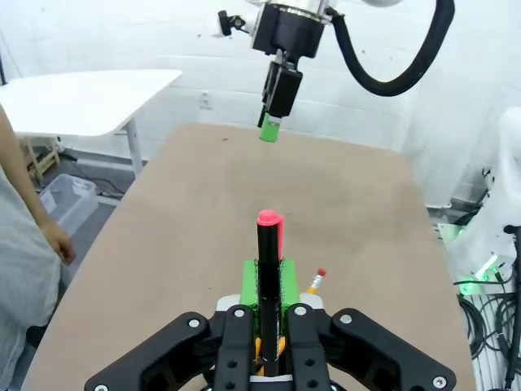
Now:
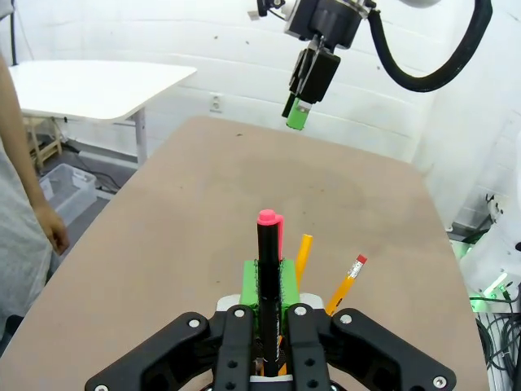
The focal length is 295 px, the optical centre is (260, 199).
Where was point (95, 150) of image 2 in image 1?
[92, 156]
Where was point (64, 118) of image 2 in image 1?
[58, 137]
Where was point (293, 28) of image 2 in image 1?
[256, 45]
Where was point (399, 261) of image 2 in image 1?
[383, 254]
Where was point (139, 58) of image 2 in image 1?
[126, 63]
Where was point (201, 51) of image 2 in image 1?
[186, 51]
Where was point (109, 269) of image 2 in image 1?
[114, 285]
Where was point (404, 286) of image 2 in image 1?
[387, 278]
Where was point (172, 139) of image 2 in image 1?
[162, 151]
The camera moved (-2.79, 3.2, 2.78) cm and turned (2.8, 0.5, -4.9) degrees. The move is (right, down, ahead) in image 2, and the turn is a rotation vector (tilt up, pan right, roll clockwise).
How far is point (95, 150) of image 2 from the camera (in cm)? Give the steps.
In image 1: (92, 156)
Lens distortion: too large to triangulate
Depth by eye ≈ 200.9 cm
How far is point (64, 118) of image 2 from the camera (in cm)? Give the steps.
In image 1: (58, 137)
Lens distortion: too large to triangulate
Depth by eye ≈ 67.7 cm
